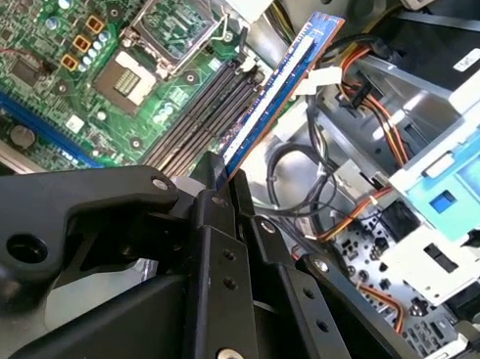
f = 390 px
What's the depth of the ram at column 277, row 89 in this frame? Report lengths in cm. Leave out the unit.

14.7

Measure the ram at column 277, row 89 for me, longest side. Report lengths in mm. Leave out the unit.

66

